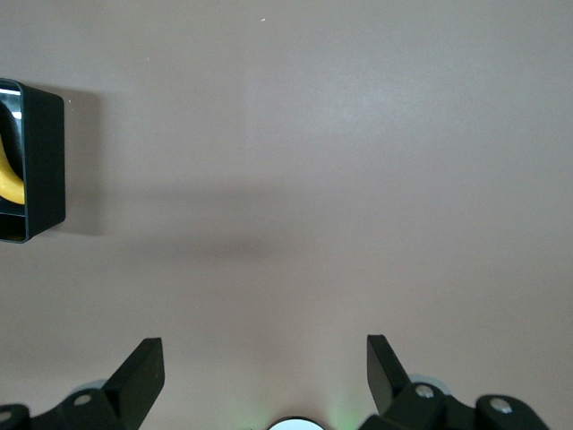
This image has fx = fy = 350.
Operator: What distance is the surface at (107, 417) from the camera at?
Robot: 3.7 inches
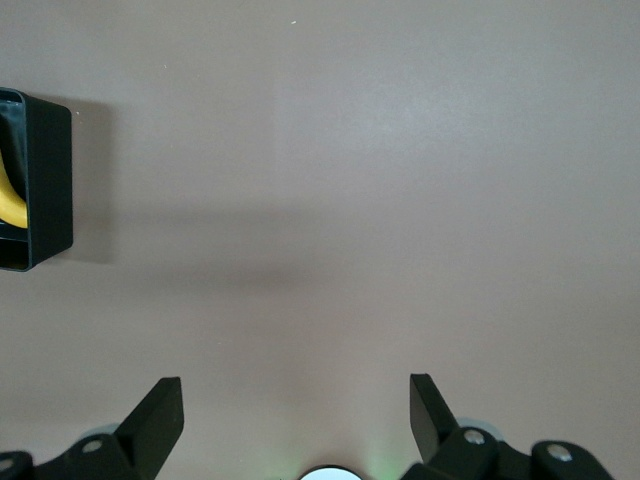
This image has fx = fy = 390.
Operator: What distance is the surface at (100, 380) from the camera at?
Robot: 27.1 inches
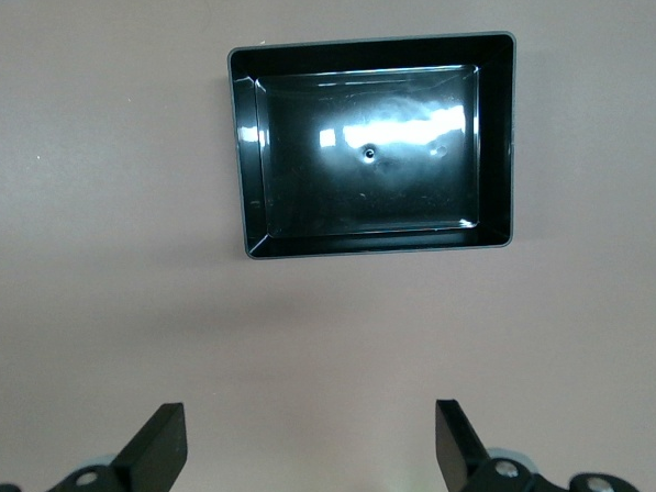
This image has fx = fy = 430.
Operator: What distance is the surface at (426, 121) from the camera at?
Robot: 22.8 inches
